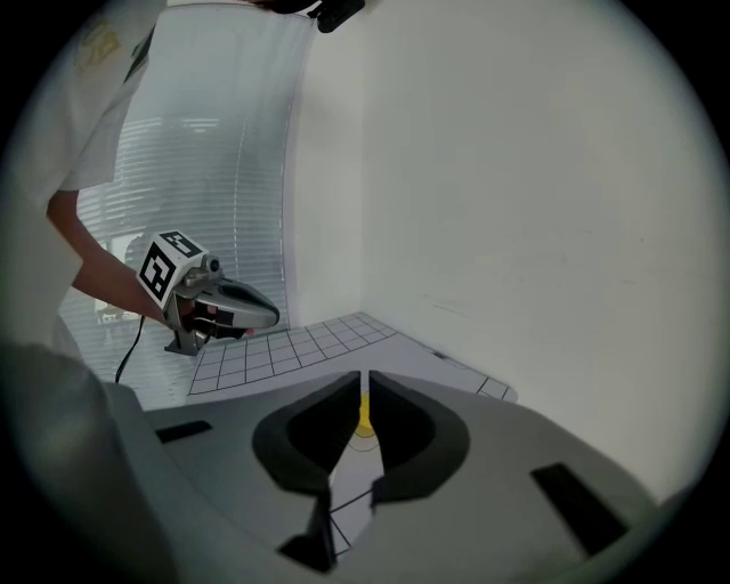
Can you see whether the spot at pixel (282, 261) or the spot at pixel (470, 218) is farther from the camera?
the spot at pixel (282, 261)

At what distance from the camera does the spot at pixel (370, 285) appear?
approx. 65 cm

When you look at this picture and think about how far things are from the camera, which would you say is nearer, the spot at pixel (232, 277) or the spot at pixel (254, 370)?
the spot at pixel (254, 370)

